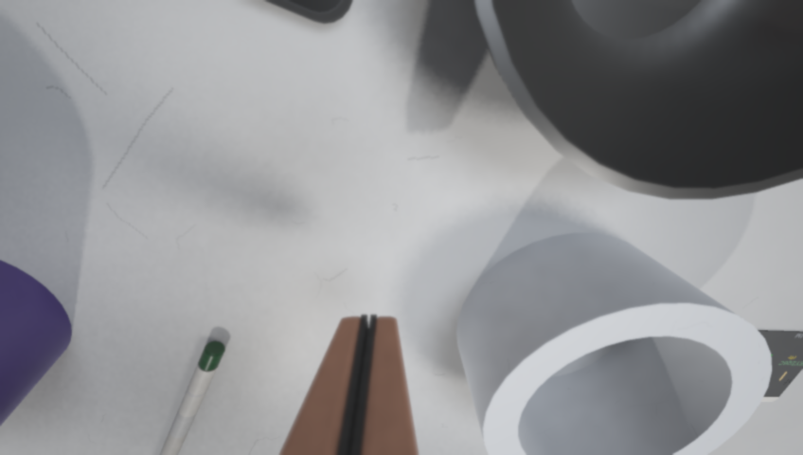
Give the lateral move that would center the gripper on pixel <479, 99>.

3.7cm to the right

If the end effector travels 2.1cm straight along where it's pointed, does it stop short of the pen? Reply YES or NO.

YES

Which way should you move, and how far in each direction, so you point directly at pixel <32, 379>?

14.1cm to the left, 4.6cm down

